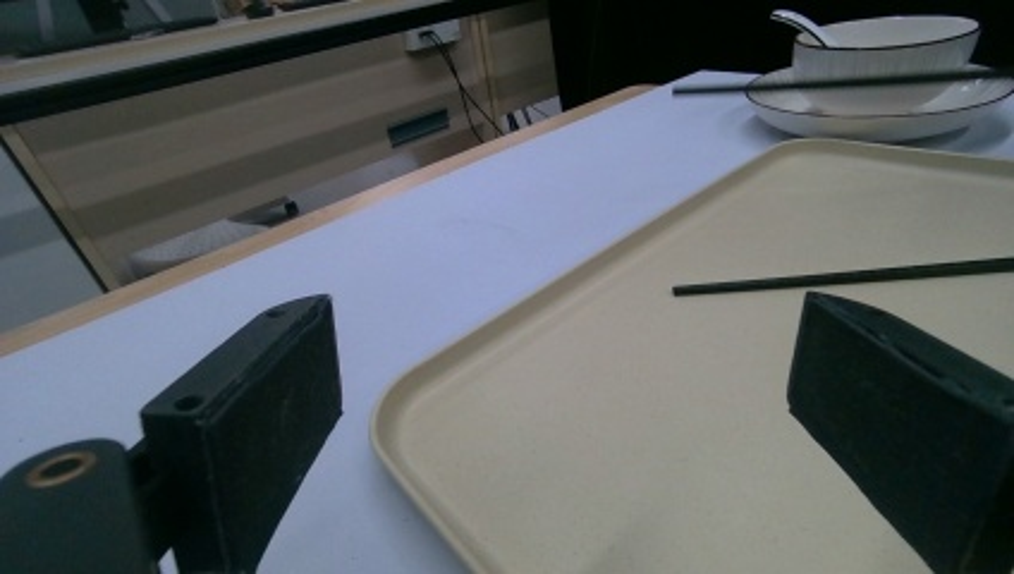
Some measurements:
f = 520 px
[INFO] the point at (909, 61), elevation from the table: 6.1 cm
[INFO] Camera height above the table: 16.1 cm
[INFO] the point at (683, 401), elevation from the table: 0.0 cm
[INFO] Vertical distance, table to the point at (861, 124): 2.5 cm
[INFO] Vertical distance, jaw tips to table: 9.2 cm
